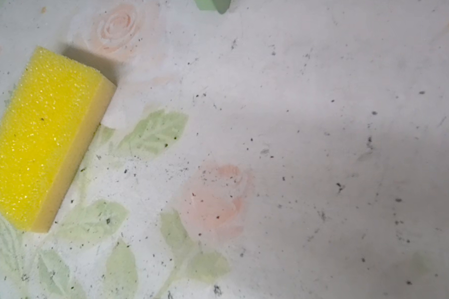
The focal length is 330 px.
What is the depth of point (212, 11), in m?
0.228
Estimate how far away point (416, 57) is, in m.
0.174
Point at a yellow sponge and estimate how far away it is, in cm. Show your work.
Pixel: (64, 92)
Endpoints: (5, 217), (78, 62)
Size in pixels = sqrt((78 - 5)^2 + (217 - 62)^2) = 171 px
Physical size: about 11.4 cm
Distance = focal length * physical size / size in pixels = 330 * 11.4 / 171 = 22.0 cm
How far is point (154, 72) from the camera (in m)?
0.237
